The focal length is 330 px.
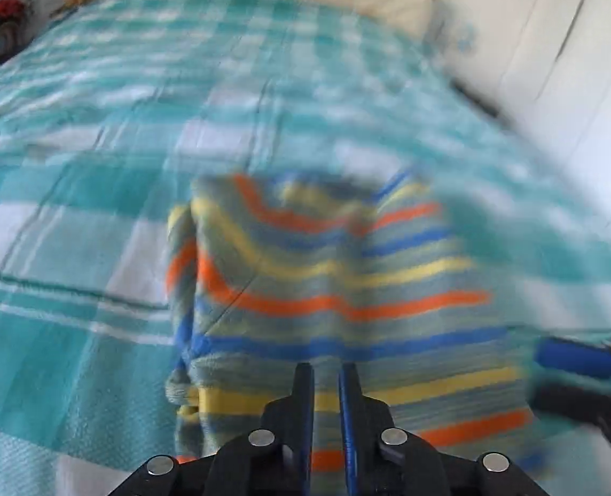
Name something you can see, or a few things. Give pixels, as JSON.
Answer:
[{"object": "teal check bed", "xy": [34, 265]}]

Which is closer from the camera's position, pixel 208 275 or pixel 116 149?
pixel 208 275

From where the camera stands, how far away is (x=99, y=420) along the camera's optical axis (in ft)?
0.390

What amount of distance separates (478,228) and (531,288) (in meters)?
0.086

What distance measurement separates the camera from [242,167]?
0.970 feet

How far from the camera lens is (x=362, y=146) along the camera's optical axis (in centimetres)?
39.1

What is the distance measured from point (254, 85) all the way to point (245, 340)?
0.506 metres

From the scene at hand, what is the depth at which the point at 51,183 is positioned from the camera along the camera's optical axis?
0.745ft

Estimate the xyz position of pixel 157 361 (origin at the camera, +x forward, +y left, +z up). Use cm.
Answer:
(15.3, 7.8, -5.7)

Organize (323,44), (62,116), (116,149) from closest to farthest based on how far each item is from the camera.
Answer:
(116,149) → (62,116) → (323,44)

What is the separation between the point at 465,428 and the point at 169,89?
545mm

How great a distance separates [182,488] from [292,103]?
0.506 m

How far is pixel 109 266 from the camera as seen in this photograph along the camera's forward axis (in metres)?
0.189

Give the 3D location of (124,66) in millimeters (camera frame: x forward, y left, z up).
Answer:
(562, 394, 408)

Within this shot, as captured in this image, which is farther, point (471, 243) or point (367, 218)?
point (471, 243)

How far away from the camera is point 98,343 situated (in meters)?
0.149

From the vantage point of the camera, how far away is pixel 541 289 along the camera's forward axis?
27.2 centimetres

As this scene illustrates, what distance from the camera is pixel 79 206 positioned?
21.7cm
